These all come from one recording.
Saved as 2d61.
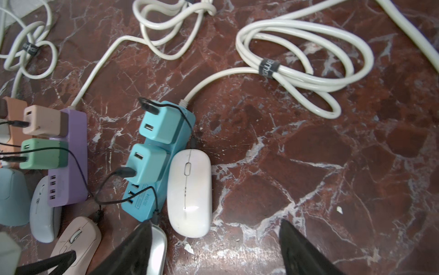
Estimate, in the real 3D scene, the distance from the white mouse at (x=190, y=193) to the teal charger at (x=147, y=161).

6.4 cm.

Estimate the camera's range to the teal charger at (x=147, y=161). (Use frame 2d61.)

17.4 cm.

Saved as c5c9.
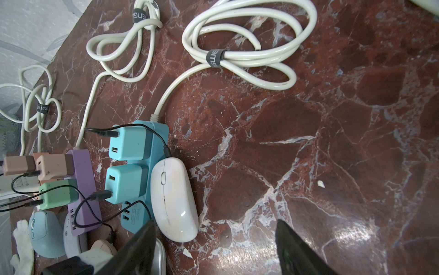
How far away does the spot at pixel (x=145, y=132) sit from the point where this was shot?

21.3 cm.

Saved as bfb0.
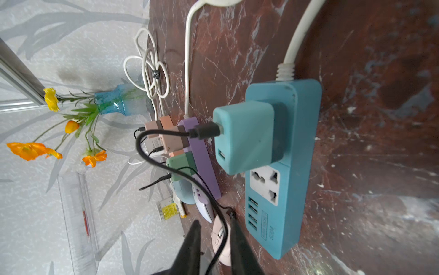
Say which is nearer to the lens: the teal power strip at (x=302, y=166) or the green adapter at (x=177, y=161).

The teal power strip.

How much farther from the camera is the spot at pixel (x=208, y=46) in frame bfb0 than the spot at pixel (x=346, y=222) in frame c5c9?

7.1 cm.

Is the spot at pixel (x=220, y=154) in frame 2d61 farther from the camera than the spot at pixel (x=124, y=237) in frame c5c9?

No.

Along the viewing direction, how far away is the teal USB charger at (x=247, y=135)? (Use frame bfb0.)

9.5 cm.

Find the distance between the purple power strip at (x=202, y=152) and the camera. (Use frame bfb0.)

30.0 cm.

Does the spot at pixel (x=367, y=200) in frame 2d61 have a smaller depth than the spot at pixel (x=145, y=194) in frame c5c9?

Yes.

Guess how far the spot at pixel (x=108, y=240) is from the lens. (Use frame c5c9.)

29.7 cm.

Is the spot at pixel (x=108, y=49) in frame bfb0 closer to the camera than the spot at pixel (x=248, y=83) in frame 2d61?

No.

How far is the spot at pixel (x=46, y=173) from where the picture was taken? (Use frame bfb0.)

61.6 cm.

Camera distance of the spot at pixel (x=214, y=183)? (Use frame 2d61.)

22.4 cm.

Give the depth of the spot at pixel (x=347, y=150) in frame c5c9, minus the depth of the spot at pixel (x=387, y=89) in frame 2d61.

-3.0 cm.

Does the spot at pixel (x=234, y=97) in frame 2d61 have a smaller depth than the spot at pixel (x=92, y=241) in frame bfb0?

Yes.

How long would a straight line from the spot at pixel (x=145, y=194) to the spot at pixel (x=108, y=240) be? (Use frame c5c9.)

16.0 cm.

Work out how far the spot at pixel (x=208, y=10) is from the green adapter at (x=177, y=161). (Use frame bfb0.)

21.6 cm.

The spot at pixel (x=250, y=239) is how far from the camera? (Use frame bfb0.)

24.8 cm.

